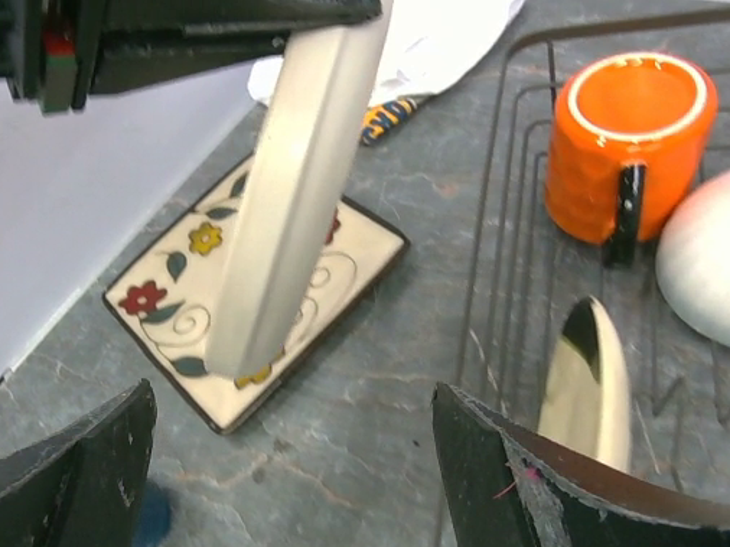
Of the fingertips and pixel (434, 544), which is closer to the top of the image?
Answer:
The fingertips are nearer the top of the image than pixel (434, 544).
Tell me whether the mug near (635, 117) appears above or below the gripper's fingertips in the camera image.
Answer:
In the camera image, the mug near (635, 117) is above the gripper's fingertips.
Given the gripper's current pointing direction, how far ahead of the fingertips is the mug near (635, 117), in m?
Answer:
Close to 0.210 m.
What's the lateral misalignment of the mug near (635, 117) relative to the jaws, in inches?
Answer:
Close to 7.6 in right.
